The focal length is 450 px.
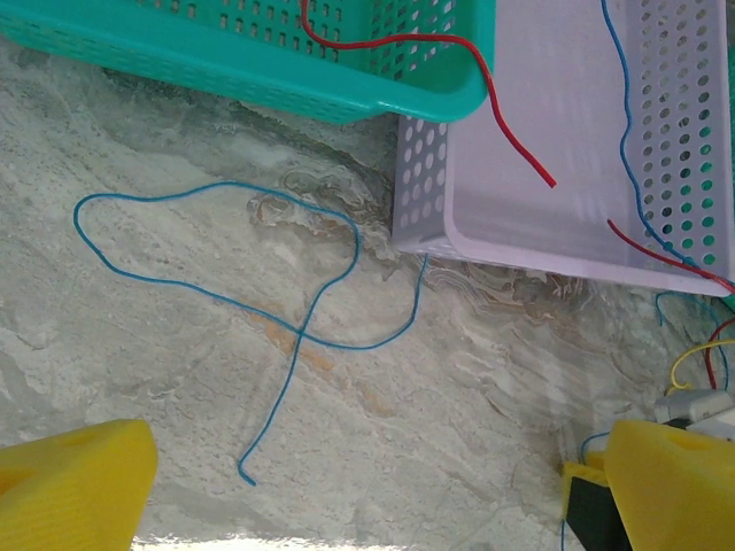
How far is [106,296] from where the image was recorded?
23.6 centimetres

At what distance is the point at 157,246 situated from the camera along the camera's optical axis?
0.248 metres

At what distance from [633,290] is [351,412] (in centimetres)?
28.4

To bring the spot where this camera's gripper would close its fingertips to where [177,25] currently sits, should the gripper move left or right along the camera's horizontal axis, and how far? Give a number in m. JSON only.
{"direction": "left", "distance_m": 0.072}

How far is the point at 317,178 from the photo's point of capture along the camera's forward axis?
290 mm

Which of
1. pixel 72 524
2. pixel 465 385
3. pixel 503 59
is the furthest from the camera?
pixel 503 59

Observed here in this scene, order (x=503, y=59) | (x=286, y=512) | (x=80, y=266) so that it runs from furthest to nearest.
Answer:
1. (x=503, y=59)
2. (x=286, y=512)
3. (x=80, y=266)

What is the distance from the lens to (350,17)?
304mm

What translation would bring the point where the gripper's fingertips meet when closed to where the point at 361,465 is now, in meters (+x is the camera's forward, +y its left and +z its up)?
(0.191, 0.009, -0.085)

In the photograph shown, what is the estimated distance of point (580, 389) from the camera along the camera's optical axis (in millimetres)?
366

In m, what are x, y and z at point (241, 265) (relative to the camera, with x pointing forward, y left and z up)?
(0.266, 0.077, 0.006)

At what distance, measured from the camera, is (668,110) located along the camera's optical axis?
385 mm

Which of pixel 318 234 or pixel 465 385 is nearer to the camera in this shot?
pixel 318 234

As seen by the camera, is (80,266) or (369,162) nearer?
(80,266)

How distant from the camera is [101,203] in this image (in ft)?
0.783

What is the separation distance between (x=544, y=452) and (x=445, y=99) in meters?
0.276

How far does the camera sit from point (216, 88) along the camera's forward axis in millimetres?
247

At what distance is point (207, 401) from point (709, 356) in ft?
1.500

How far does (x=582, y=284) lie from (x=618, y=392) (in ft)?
0.323

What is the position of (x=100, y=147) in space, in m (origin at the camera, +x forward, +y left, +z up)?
(0.241, 0.147, 0.070)

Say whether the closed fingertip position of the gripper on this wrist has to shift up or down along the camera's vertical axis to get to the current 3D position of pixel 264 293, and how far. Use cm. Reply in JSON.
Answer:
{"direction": "up", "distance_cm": 2.5}

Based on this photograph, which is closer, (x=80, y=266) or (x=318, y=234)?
(x=80, y=266)

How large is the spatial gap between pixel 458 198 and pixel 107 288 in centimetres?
23.3

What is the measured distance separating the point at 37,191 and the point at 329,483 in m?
0.228

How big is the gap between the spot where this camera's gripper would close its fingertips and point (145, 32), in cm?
16.0

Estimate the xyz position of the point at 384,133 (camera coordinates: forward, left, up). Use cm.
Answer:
(31.3, -0.8, 9.9)

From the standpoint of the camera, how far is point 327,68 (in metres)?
0.184
